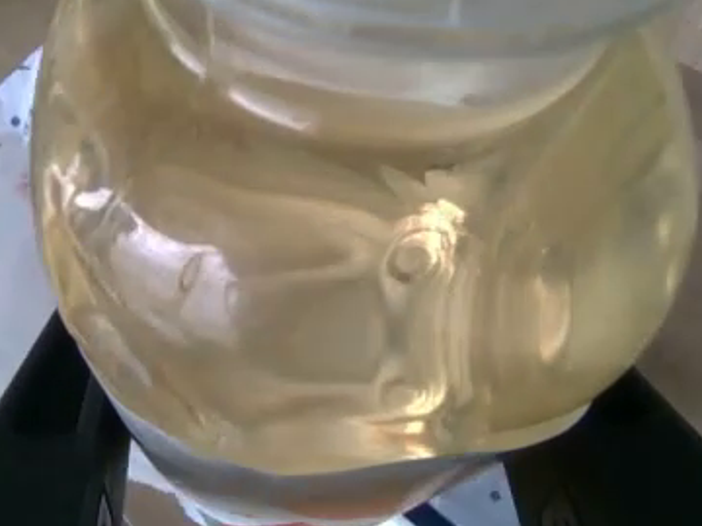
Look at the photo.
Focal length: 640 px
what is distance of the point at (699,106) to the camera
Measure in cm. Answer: 47.4 centimeters, roughly.
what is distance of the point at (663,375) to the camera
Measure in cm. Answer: 38.3 centimeters, roughly.
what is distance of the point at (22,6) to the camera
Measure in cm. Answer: 60.0 centimeters, roughly.
